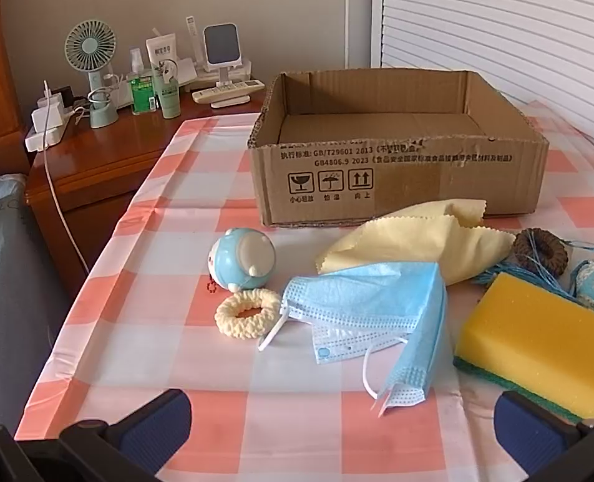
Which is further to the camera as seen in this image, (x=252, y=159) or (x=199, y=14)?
(x=199, y=14)

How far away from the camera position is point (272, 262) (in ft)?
1.081

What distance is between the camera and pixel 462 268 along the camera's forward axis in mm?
311

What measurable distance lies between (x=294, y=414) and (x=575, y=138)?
0.536 meters

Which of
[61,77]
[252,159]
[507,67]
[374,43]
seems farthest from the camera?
[374,43]

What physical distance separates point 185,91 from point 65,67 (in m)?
0.306

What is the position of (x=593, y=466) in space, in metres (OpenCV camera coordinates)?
(0.052, 0.039, 0.063)

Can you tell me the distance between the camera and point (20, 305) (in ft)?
1.849

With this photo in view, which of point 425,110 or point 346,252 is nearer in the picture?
point 346,252

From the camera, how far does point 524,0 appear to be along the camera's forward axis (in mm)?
614

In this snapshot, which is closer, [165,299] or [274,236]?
[165,299]

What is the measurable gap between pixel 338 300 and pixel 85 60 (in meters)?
0.757

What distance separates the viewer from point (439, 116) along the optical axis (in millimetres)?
568

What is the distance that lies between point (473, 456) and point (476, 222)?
0.179 metres

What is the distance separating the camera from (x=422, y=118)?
1.843 feet

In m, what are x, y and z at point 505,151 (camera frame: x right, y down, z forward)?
(0.168, -0.077, 0.350)

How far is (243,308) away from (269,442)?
0.337 feet

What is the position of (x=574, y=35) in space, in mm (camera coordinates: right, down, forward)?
(393, -313, 544)

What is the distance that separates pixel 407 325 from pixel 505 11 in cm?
66.2

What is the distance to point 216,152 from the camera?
21.17 inches

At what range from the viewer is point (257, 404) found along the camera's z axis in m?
0.260

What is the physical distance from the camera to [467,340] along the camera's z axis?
25.0 centimetres

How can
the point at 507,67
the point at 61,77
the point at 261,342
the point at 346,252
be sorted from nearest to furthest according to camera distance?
the point at 261,342, the point at 346,252, the point at 507,67, the point at 61,77
